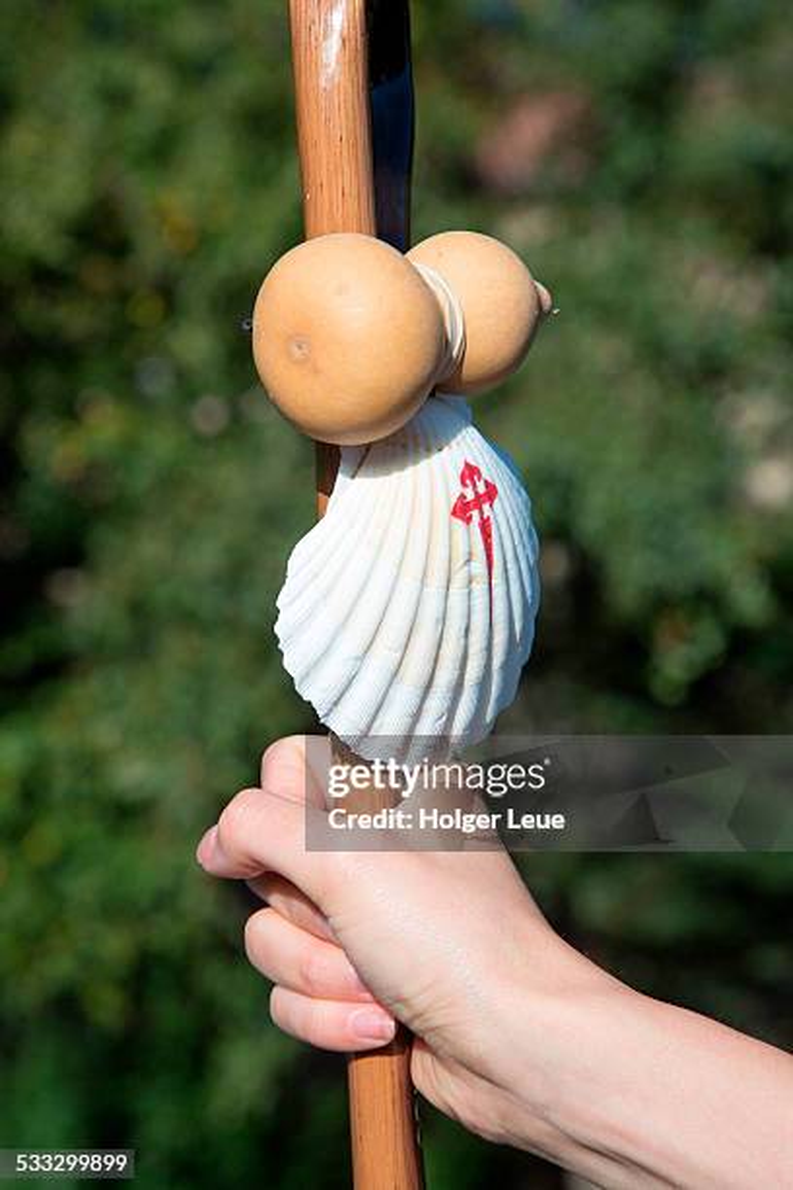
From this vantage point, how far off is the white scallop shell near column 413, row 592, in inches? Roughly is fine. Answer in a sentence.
Seen from the camera, the white scallop shell near column 413, row 592 lies at a depth of 24 in.
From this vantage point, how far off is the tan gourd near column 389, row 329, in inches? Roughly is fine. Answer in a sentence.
Seen from the camera, the tan gourd near column 389, row 329 lies at a depth of 22 in.
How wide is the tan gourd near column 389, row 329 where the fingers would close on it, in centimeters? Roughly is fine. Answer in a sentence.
For the tan gourd near column 389, row 329, the width is 5 cm.
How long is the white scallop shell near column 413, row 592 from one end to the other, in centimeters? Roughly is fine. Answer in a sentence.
The actual length of the white scallop shell near column 413, row 592 is close to 11 cm.
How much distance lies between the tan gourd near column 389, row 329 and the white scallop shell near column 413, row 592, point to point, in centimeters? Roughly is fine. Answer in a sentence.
The distance separating the tan gourd near column 389, row 329 and the white scallop shell near column 413, row 592 is roughly 8 cm.
